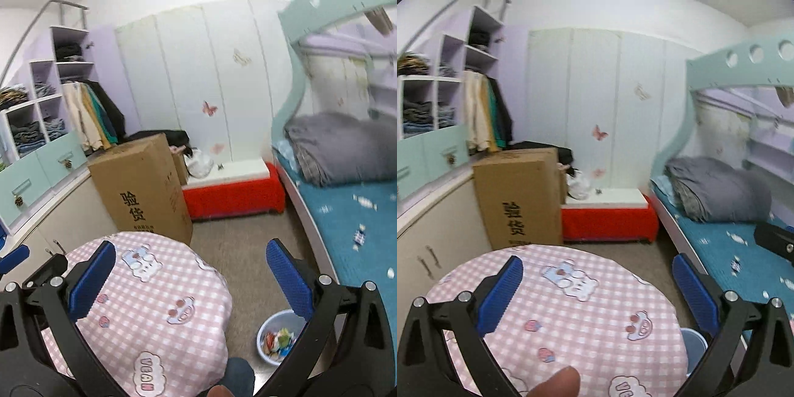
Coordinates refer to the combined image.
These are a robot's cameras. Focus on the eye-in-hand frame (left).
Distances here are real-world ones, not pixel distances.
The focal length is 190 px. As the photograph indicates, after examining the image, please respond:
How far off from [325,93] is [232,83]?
843 mm

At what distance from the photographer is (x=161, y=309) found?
0.325 metres

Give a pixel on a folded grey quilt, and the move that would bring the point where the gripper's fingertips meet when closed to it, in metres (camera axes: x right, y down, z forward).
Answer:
(343,150), offset (0.855, -0.296, 0.704)

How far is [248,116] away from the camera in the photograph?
4.655 feet

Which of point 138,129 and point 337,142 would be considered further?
point 138,129

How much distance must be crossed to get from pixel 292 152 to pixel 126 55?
5.241 feet

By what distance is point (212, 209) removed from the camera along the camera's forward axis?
1.509 metres

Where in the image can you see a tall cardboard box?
(141, 189)

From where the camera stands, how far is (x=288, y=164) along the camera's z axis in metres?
1.279

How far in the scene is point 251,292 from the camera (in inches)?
39.28

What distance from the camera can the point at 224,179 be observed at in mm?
1422

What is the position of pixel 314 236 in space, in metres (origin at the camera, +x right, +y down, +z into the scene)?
(0.572, 0.195, 0.786)

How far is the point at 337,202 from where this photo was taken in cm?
82.7

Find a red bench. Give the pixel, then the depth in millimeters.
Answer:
[236, 195], 1420 millimeters

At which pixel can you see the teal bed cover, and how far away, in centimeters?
[343, 214], 74.6 centimeters

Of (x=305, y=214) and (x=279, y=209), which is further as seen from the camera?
(x=279, y=209)

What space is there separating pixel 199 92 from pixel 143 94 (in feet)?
1.588

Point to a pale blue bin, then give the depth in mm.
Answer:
[278, 336], 664 mm

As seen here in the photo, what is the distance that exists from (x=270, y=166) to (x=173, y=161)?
818mm

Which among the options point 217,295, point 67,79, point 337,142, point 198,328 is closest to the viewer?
point 198,328

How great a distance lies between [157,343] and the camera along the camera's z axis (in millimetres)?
261

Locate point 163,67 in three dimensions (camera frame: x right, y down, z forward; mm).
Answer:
(-281, -1068, 1254)
